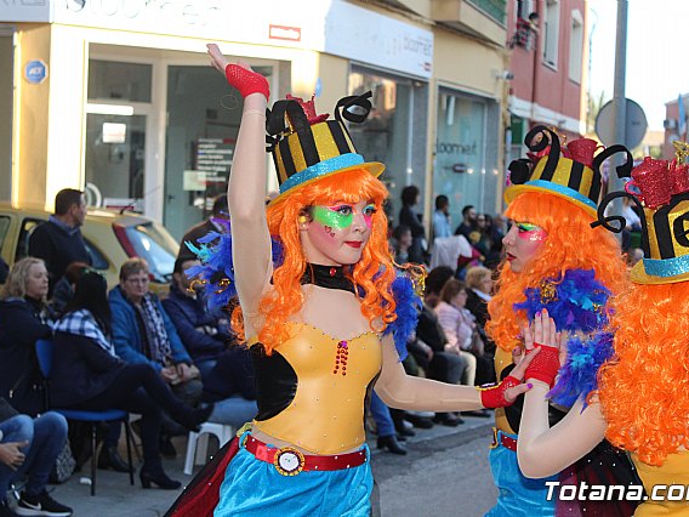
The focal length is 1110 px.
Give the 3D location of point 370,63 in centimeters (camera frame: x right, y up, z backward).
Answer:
(35, 263, -1498)

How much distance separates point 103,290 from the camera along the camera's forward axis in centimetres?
727

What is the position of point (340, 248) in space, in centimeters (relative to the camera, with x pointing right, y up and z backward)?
(-1, 3, -369)

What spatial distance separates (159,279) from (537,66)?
16.6 meters

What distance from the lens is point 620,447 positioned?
9.89 feet

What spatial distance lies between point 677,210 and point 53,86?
9532 mm

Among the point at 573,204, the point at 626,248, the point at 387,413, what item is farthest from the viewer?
the point at 626,248

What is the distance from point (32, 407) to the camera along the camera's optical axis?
7.03 metres

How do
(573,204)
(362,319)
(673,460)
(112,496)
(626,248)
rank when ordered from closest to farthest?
(673,460)
(362,319)
(573,204)
(112,496)
(626,248)

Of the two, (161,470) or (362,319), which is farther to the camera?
(161,470)

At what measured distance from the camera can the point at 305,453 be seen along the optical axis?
11.7 ft

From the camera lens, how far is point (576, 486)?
13.2ft

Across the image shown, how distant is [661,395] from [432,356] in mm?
6948

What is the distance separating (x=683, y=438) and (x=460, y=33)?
16017 mm

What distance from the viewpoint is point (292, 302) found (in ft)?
11.8

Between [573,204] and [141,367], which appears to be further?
[141,367]

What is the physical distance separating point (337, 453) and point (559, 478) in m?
0.93

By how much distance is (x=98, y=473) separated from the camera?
7622mm

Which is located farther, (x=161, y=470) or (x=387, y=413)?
(x=387, y=413)

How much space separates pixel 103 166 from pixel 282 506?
32.5 ft

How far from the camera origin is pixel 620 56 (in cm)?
1262

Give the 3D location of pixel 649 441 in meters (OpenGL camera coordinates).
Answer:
(0.81, -0.48, -2.94)

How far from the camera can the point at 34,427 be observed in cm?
648
